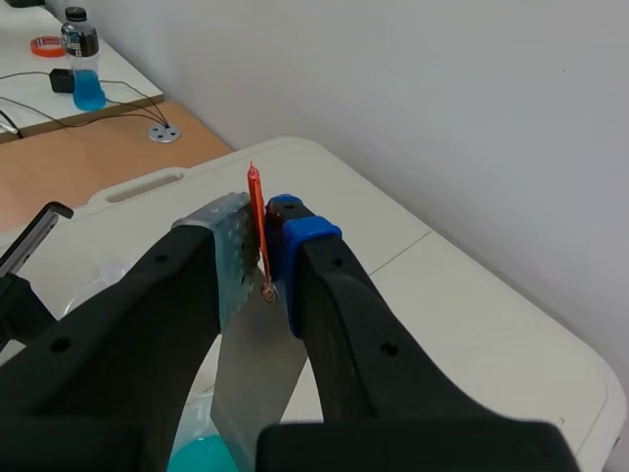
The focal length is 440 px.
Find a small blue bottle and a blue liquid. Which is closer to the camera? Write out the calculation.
Small blue bottle: at (80, 41), depth ≈ 90.7 cm
Blue liquid: at (88, 95), depth ≈ 100.9 cm
Compare the depths: 90.7 < 100.9
Closer to the camera: small blue bottle
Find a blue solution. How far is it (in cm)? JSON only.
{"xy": [204, 454], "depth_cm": 31.9}
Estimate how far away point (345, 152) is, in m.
0.766
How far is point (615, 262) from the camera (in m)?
0.512
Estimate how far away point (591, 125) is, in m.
0.479
